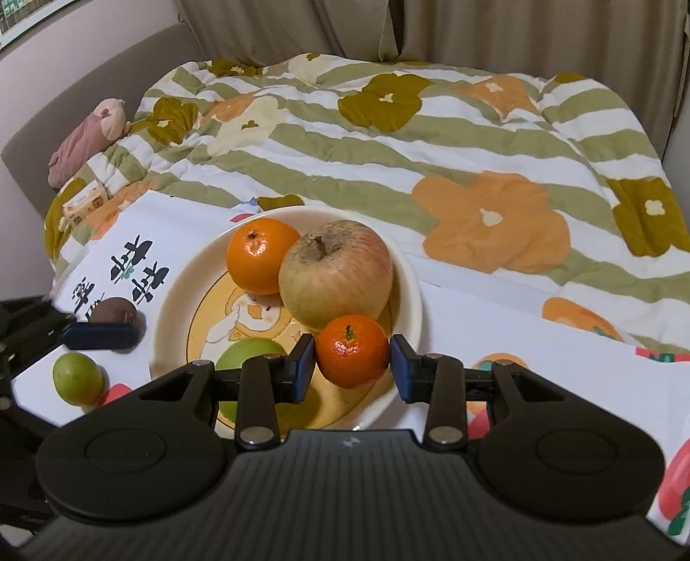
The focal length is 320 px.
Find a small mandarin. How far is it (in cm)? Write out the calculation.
Position in the image: (352, 351)
Endpoints: (341, 316), (363, 385)
Apparent size = √((363 - 341)² + (385 - 316)²) = 72 px
Real size ≈ 3.1 cm
Depth = focal length · real size / apparent size = 320 · 3.1 / 72 = 13.8 cm
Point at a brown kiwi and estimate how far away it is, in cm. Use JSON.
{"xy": [114, 314], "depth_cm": 23.1}
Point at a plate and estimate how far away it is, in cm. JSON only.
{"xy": [172, 302], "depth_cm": 23.1}
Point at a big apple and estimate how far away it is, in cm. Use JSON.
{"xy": [337, 276], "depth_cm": 17.4}
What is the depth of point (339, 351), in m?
0.127
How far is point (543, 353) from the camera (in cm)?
18.6
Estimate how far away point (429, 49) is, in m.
0.934
